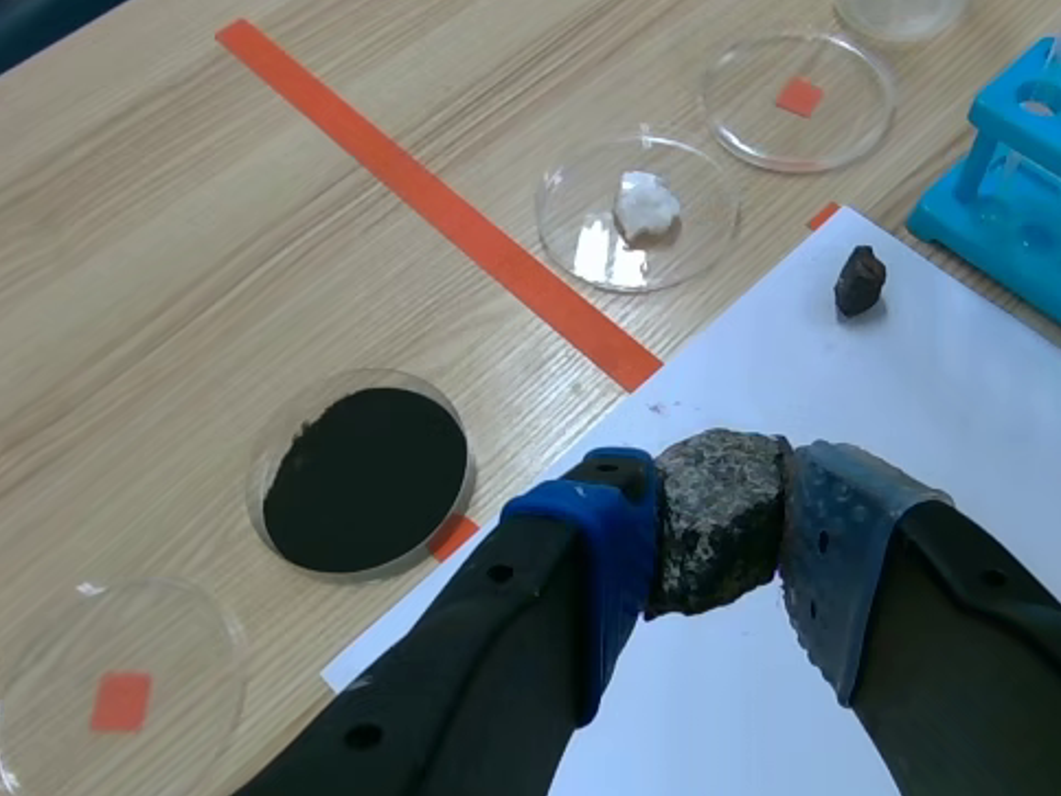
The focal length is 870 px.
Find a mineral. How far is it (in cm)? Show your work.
Location: (717, 512)
Edge pixels: (714, 607), (724, 428)
Apparent size = sqrt((724 - 714)^2 + (607 - 428)^2) = 179 px
True size: about 3.0 cm
Distance from the camera = focal length * true size / apparent size = 870 * 3.0 / 179 = 14.6 cm
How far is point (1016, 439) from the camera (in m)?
0.331
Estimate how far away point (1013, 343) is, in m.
0.349
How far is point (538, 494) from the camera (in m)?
0.120
